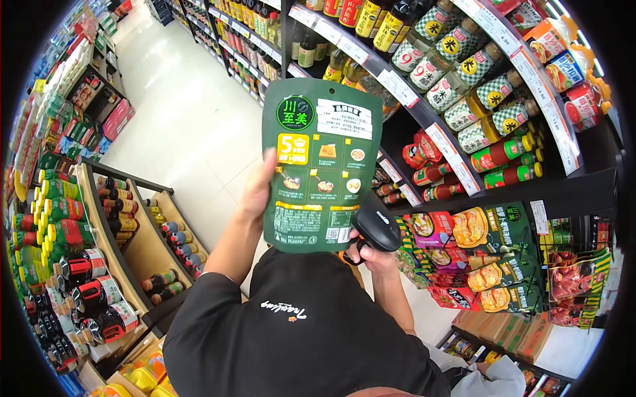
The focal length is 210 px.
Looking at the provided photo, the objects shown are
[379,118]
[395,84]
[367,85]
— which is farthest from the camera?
[367,85]

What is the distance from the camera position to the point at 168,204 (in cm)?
110.3

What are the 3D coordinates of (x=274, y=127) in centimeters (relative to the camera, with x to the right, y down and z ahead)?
(-5.6, -9.5, 25.3)

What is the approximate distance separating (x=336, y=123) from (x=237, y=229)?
228 mm

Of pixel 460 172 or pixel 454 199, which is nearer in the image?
pixel 460 172

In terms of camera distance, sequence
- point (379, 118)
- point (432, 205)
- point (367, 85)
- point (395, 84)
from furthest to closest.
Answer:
1. point (432, 205)
2. point (367, 85)
3. point (395, 84)
4. point (379, 118)

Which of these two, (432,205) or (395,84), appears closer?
(395,84)

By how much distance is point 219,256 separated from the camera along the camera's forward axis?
33.3 centimetres

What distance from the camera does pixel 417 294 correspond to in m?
1.66

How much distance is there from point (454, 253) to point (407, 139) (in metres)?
0.74

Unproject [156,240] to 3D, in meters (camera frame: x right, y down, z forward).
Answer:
(-0.763, 0.191, 0.738)

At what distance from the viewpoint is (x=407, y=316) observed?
1.240 ft

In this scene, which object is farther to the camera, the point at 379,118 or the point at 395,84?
the point at 395,84

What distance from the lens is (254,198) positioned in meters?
0.28

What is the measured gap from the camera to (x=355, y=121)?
277 millimetres

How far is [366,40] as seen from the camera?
377 millimetres

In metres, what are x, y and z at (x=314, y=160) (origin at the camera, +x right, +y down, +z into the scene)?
(-0.004, -0.052, 0.267)

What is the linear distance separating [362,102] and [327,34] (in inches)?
13.31

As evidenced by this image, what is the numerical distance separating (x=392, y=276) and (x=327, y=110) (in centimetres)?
32.0

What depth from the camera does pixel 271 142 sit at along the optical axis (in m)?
0.26

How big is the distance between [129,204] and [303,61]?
1010 millimetres

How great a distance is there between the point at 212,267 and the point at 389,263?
324mm

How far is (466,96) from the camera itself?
0.31 metres
